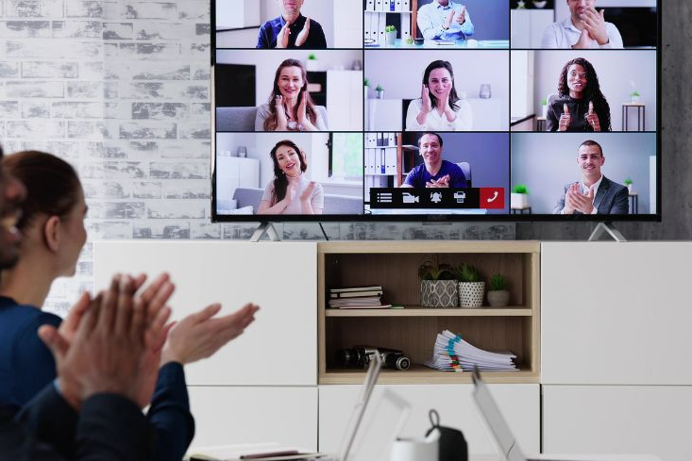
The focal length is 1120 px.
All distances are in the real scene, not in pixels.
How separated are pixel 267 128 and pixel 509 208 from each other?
2.94 feet

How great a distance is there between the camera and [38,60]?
177 inches

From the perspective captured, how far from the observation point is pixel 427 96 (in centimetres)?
395

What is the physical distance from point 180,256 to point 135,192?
25.4 inches

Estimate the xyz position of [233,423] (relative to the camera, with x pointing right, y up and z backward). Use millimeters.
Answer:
(-382, -659, -3831)

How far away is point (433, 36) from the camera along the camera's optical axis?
13.0ft

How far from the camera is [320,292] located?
12.8 feet

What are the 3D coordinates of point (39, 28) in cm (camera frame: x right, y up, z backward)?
(-120, 79, -450)

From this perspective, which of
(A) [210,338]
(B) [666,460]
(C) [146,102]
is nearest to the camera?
(A) [210,338]

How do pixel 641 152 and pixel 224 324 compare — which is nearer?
pixel 224 324

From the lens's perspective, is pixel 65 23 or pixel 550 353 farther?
pixel 65 23

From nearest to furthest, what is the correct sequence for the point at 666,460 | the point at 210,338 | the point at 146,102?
the point at 210,338 → the point at 666,460 → the point at 146,102

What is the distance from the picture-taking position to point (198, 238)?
4398mm

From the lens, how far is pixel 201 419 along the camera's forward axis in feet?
12.6

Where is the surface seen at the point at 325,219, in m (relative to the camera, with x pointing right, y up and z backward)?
(-0.07, 0.04, -3.97)

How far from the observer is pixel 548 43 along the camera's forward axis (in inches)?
155

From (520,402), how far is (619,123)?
1.04m

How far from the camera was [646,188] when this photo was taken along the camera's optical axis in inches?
155

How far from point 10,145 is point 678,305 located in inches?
103

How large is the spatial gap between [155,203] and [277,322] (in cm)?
86

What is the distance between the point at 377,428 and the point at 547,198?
1.11 meters

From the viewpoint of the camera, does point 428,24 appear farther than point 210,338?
Yes

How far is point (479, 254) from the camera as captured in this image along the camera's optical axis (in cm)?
425
